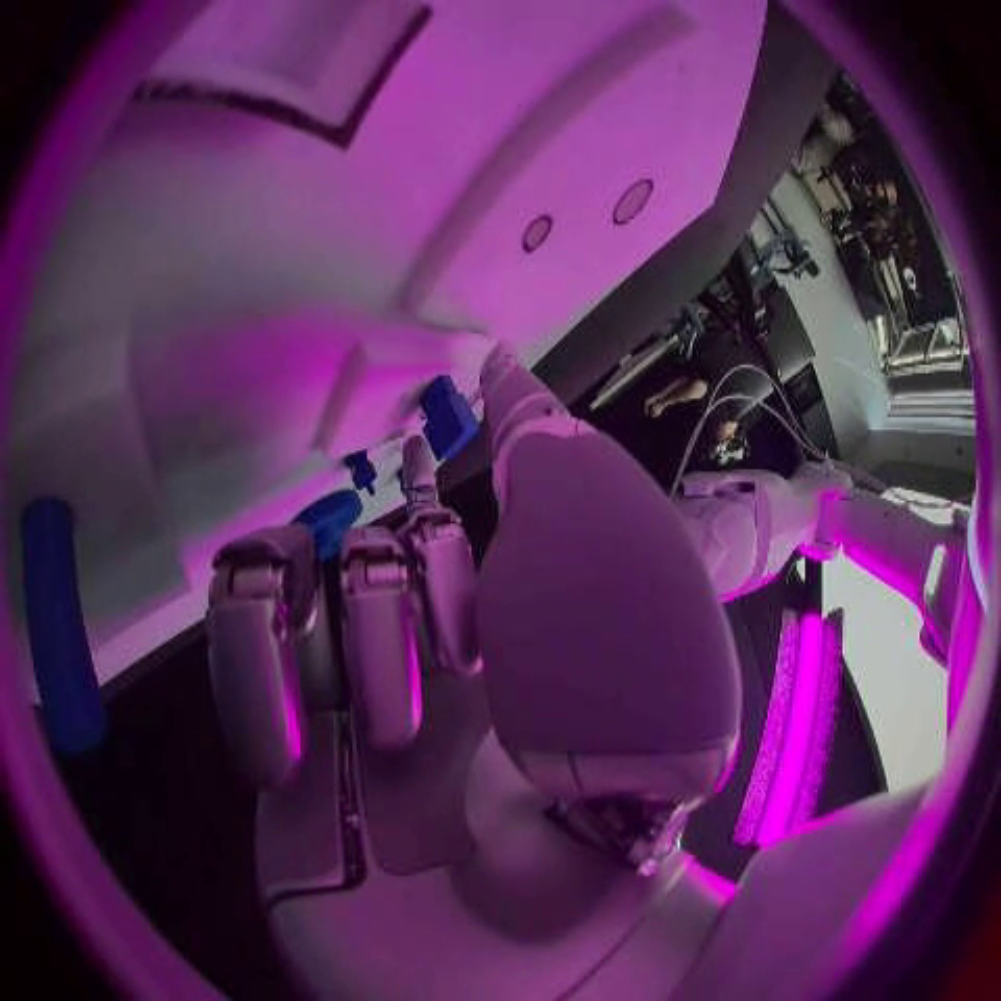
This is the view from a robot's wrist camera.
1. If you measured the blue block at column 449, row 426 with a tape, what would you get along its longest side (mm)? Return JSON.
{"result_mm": 29}
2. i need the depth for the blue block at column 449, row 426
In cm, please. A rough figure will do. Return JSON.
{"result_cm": 12}
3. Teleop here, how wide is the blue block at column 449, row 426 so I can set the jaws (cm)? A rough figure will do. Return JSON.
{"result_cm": 2}
